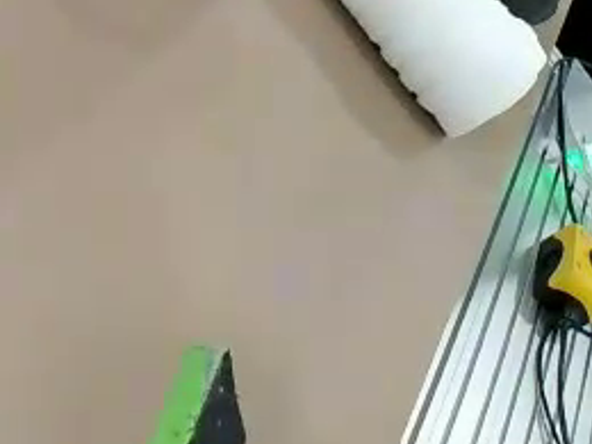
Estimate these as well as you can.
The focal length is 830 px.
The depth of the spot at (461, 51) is 48.5 cm.
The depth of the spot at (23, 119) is 32.6 cm.
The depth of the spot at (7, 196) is 30.9 cm.
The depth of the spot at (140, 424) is 31.0 cm.
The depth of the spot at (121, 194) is 34.7 cm.
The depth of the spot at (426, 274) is 46.3 cm.
